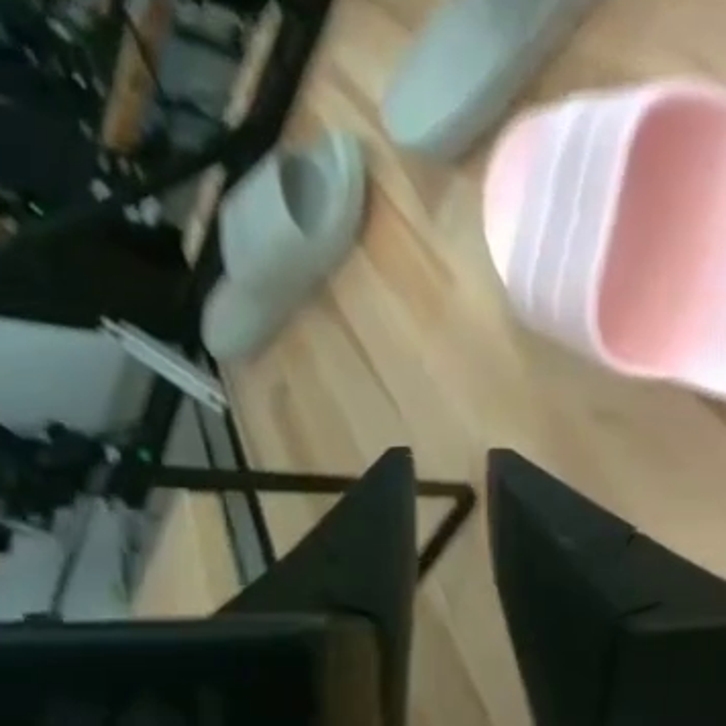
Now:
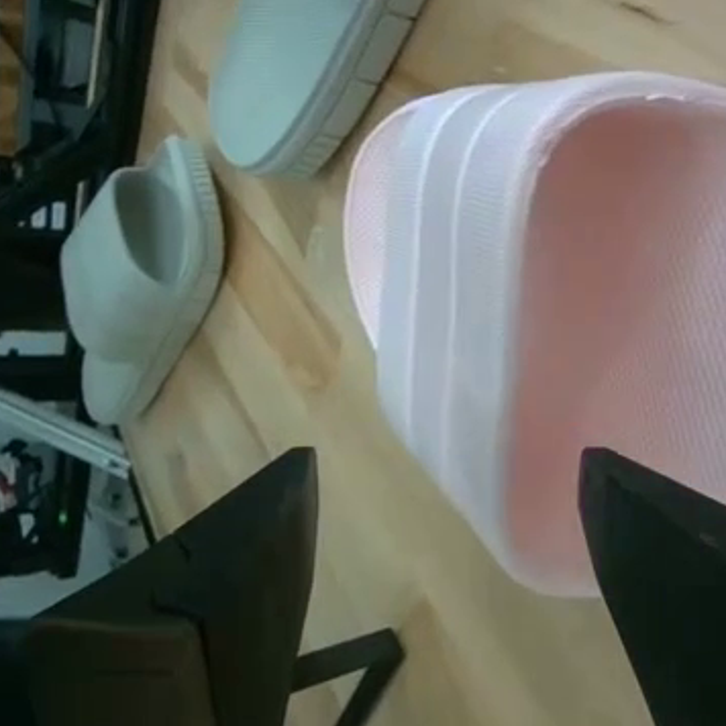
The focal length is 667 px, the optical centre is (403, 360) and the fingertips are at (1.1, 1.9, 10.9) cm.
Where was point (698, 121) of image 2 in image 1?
[718, 116]
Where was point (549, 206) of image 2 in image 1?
[633, 167]
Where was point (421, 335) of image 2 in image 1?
[545, 243]
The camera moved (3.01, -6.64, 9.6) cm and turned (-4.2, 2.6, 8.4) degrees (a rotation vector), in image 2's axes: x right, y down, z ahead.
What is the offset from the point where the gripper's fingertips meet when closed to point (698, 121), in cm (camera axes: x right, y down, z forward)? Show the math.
Match in image 1: (718, 116)
Lens distortion: small
With the camera's turn undone = (718, 116) rotated by (4.2, -2.6, -8.4) degrees = (649, 22)
Shift in y = 22 − 121 = -99 px
Pixels from centre = 22 − 360 = -338 px
Depth = (focal length × move down − pixels from centre × move ahead) / shift = (667 × (-6.64) − (-338) × 9.6) / (-99) = (-4428.88 − (-3244.8)) / (-99) = -1184.08 / (-99) = 12.0 cm
Right of the camera = (x − centre x) × depth / focal length = (698 − 403) × 12.0 / 667 = 5.3 cm
Down from the camera = (y − centre y) × depth / focal length = (121 − 360) × 12.0 / 667 = -4.3 cm
From the fingertips = (right, down, depth) − fingertips = (5.3, -4.3, 12.0) − (1.1, 1.9, 10.9) = (4.2, -6.2, 1.1) cm
Would the fingertips close on that exact spot? no
